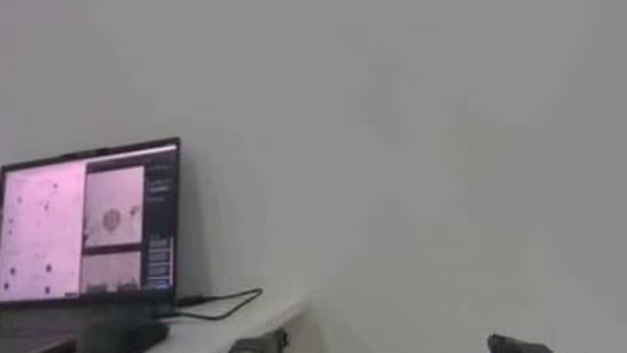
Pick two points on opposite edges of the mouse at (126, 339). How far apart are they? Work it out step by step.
Physical span: about 9.1 cm
Edge pixels: (76, 346), (166, 335)
Apparent span = sqrt((166 - 76)^2 + (346 - 335)^2) = 91 px
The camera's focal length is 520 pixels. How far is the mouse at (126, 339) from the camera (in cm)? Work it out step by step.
Depth = focal length * physical span / apparent span = 520 * 9.1 / 91 = 52.0 cm
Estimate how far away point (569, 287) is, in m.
0.645
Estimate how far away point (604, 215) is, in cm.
63.0
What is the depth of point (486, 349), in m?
0.677
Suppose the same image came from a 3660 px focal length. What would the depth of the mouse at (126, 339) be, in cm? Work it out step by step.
Depth = focal length * physical span / apparent span = 3660 * 9.1 / 91 = 366.0 cm
